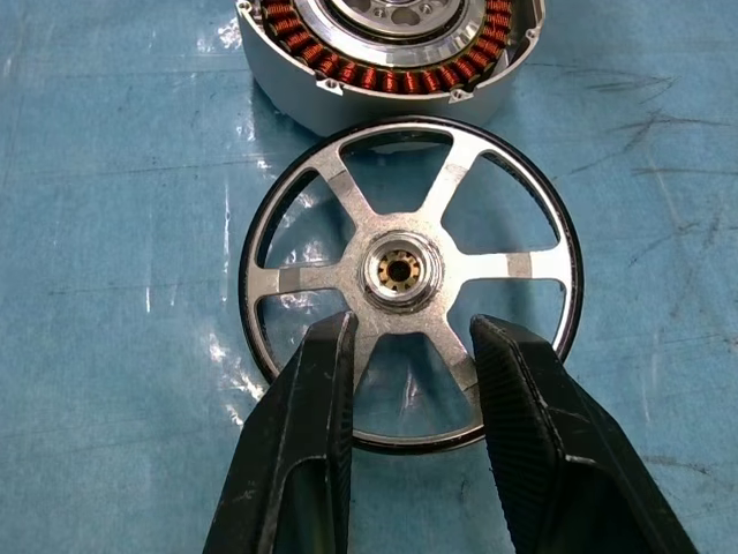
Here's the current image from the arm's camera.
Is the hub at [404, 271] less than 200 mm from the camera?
Yes
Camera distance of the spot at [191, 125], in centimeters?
14.7
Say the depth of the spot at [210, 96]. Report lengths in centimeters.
15.2
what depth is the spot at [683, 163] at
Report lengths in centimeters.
16.5
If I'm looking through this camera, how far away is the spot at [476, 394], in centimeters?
10.0
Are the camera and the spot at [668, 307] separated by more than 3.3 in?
Yes
